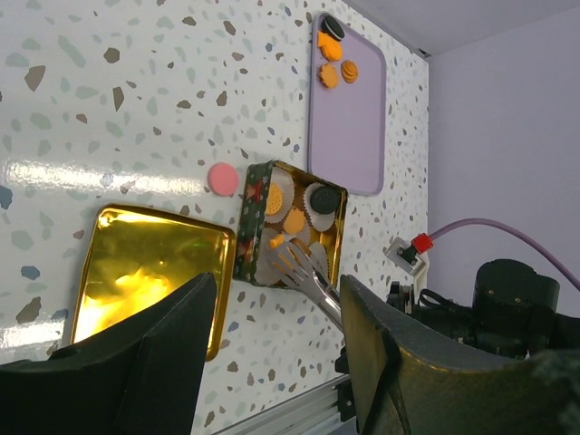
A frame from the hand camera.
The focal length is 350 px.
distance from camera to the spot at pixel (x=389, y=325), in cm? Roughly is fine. around 9cm
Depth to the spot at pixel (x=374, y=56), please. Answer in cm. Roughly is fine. around 73cm
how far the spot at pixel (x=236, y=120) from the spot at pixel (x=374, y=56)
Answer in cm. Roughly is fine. around 39cm
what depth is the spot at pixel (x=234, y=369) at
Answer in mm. around 492mm
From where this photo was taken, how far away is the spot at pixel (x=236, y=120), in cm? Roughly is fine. around 49cm
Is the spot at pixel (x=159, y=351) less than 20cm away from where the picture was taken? yes
